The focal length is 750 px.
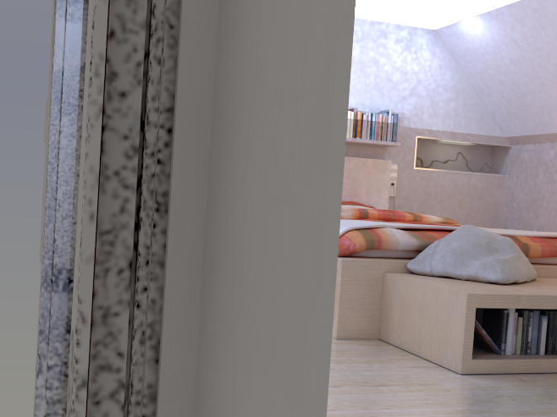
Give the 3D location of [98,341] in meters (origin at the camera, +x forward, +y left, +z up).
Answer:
(1.04, 0.25, -0.19)

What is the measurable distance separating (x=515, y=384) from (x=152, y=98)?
2.09 m

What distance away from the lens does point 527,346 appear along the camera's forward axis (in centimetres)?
298

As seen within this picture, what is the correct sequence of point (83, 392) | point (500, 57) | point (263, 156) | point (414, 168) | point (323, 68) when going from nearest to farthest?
point (323, 68) → point (263, 156) → point (83, 392) → point (500, 57) → point (414, 168)

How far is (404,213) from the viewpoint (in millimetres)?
5634

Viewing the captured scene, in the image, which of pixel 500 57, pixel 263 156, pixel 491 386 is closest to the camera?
pixel 263 156

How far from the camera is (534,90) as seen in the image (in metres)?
6.37

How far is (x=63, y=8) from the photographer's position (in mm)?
1876

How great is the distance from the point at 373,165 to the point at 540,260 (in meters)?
2.89

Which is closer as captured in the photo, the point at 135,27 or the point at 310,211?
the point at 310,211

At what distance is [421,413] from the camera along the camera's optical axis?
224cm

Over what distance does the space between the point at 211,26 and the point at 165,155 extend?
0.19m

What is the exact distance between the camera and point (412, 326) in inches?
123

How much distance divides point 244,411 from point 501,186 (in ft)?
22.0

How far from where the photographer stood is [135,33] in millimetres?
1045

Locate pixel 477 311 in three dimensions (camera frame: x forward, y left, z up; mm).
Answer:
(3454, -912, -473)

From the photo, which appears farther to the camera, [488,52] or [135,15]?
[488,52]

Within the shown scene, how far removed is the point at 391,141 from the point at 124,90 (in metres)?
5.65

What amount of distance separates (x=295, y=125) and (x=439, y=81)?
6.42 m

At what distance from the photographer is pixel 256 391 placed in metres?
0.82

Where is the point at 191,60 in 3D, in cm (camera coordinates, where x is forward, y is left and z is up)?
(105, 12, 21)

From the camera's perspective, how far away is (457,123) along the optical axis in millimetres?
7000

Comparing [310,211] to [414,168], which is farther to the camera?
[414,168]
